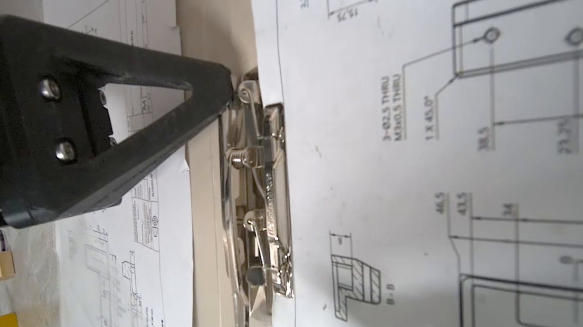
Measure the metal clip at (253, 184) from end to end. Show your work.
True span ≈ 9.4 cm
Endpoints: (248, 80), (261, 311)
Span in pixels = √((261 - 248)² + (311 - 80)²) = 231 px
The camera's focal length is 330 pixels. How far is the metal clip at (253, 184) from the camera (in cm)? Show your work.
Depth = focal length · true span / span in pixels = 330 · 9.4 / 231 = 13.4 cm
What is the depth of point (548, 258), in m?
0.082
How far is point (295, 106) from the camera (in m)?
0.127
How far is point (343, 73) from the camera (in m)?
0.113
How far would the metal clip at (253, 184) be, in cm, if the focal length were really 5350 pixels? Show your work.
Depth = focal length · true span / span in pixels = 5350 · 9.4 / 231 = 217.7 cm
